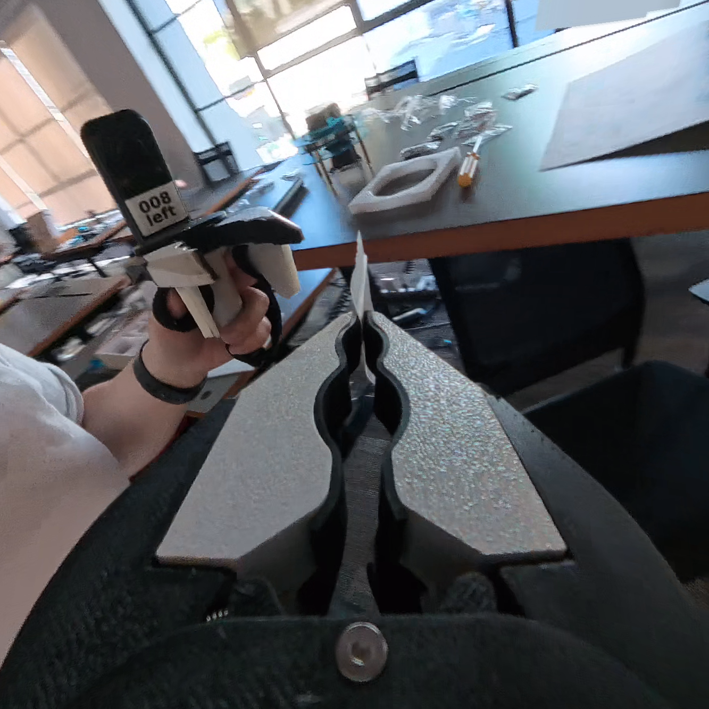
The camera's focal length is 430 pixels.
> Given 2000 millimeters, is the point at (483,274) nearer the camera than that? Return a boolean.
True
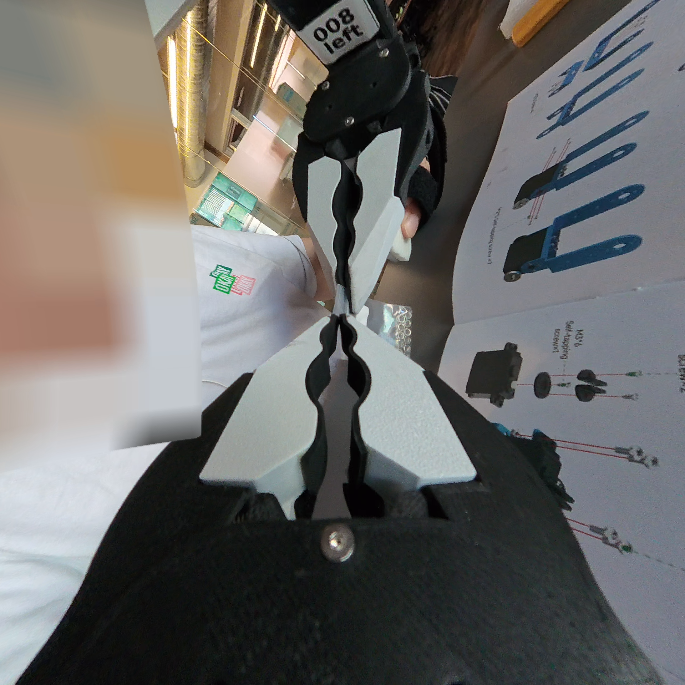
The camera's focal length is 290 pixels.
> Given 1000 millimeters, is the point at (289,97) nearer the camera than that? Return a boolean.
False
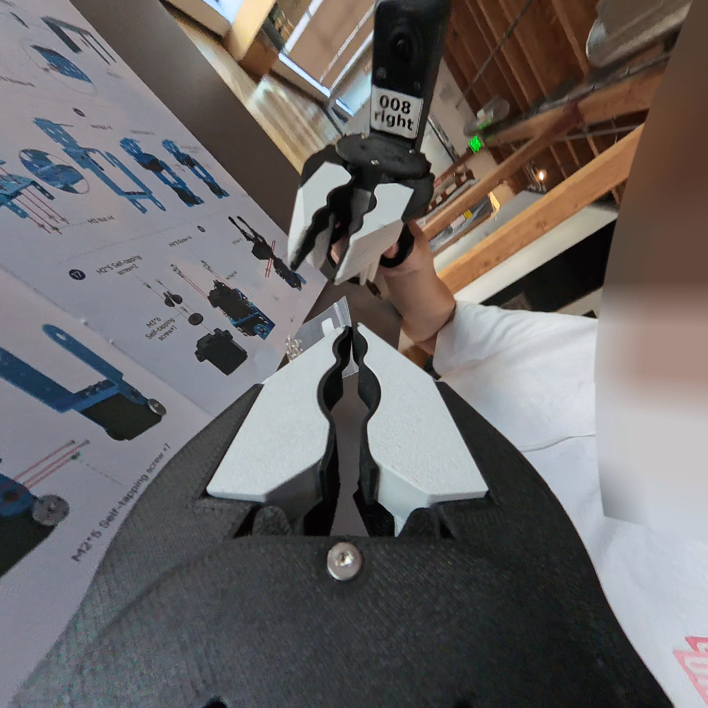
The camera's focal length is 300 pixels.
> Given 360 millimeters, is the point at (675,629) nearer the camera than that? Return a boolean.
True
